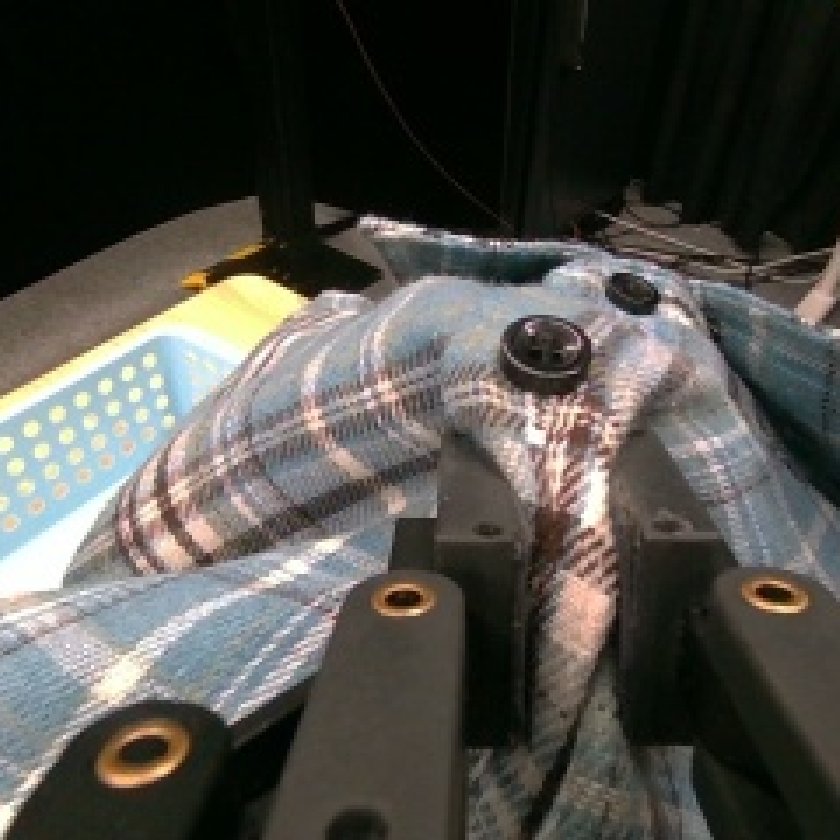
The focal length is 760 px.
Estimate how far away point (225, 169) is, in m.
1.732
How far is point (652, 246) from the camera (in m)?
2.026
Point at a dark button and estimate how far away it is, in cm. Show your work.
Location: (544, 344)
Endpoints: (502, 355), (589, 355)
Size in pixels = 589 - 502 = 87 px
Actual size ≈ 1.2 cm
Distance = focal length · actual size / size in pixels = 760 · 1.2 / 87 = 10.5 cm
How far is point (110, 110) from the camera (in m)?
1.459
